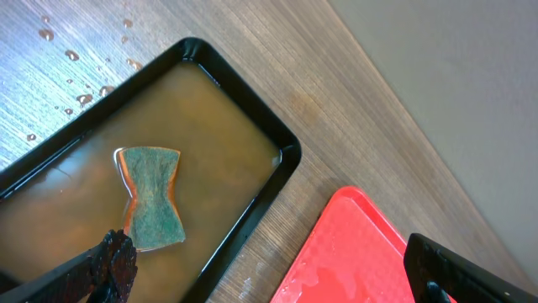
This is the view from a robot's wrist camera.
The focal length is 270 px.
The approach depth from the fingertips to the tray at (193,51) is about 0.251 metres.
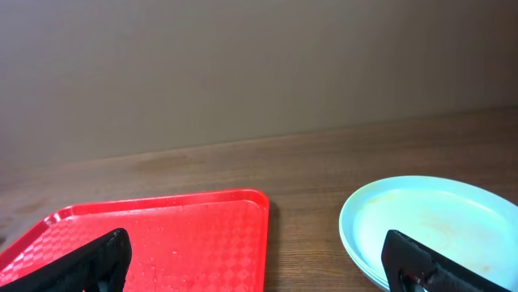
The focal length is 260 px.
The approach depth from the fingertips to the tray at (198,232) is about 0.216 metres.
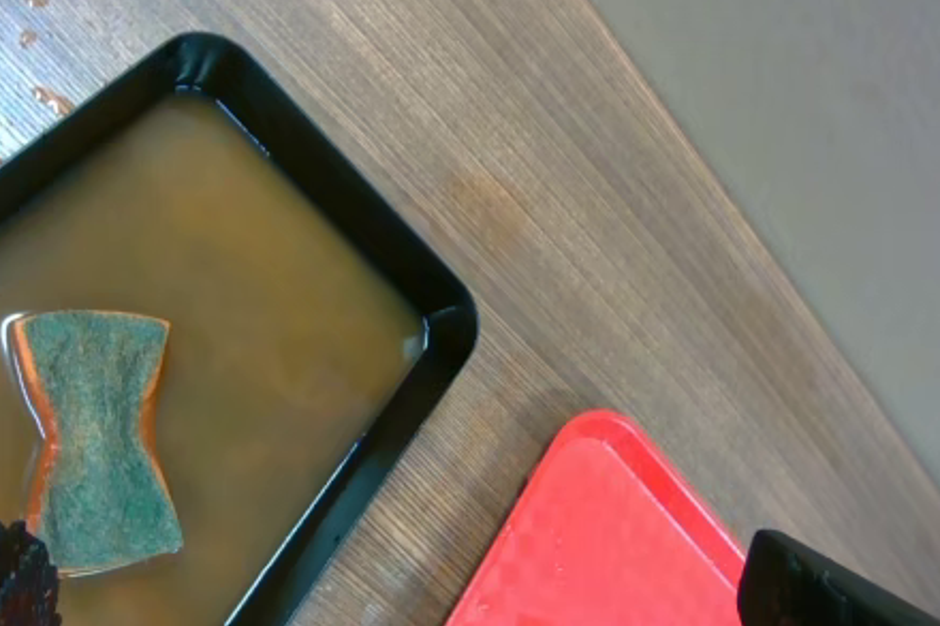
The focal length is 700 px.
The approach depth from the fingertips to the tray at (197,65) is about 0.249 metres.
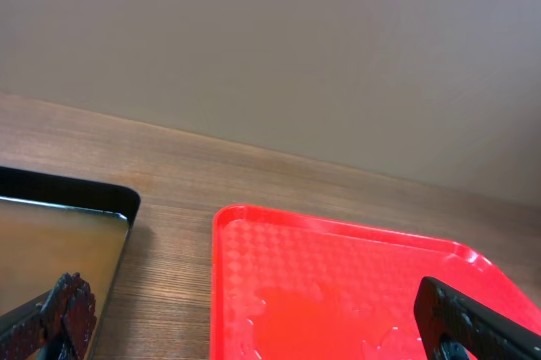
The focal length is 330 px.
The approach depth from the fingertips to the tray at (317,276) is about 0.206 metres.
